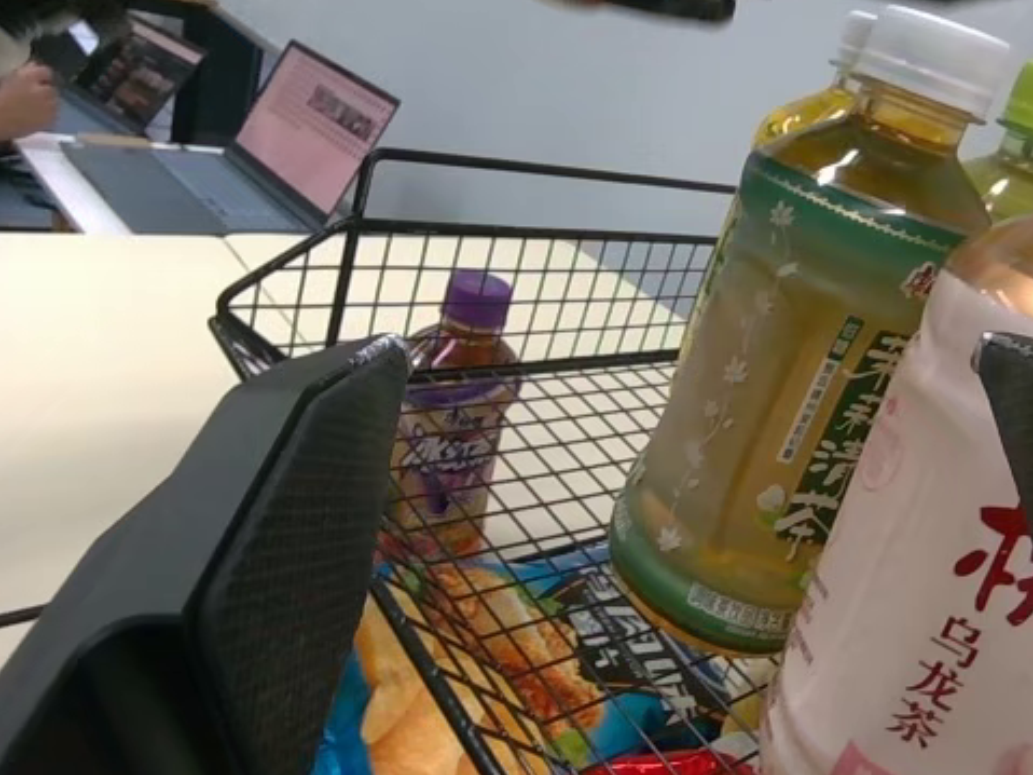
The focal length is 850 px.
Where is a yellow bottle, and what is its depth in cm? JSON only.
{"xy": [857, 204], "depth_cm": 16.9}
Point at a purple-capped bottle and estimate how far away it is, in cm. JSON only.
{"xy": [449, 419], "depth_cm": 37.1}
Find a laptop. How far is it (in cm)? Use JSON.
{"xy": [315, 121], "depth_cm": 117.2}
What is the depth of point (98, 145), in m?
1.190
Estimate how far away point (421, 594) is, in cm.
29.0
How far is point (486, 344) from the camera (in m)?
0.379
